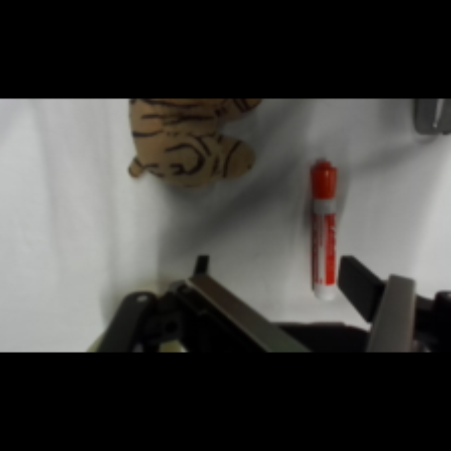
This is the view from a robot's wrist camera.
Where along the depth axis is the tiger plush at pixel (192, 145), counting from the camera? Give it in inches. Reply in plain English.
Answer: The range from the camera to the tiger plush at pixel (192, 145) is 5.2 in.
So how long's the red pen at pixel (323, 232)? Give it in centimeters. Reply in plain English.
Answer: The longest measurement of the red pen at pixel (323, 232) is around 12.7 cm.
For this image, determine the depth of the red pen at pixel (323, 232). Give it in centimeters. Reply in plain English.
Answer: Relative to the camera, the red pen at pixel (323, 232) sits at a depth of 21.2 cm.
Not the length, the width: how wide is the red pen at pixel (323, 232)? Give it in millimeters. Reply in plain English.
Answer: The true width of the red pen at pixel (323, 232) is 18 mm.
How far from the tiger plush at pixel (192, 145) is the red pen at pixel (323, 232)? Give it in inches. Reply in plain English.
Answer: A straight line from the red pen at pixel (323, 232) to the tiger plush at pixel (192, 145) would be 5.5 in long.
